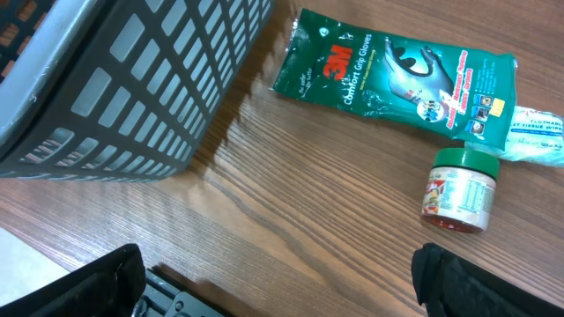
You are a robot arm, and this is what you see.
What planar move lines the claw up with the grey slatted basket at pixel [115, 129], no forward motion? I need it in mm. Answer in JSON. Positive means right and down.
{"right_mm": -110, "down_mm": -7}

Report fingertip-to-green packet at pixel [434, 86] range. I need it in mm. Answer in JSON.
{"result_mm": 359}

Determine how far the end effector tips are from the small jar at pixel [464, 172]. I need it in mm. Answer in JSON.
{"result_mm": 302}

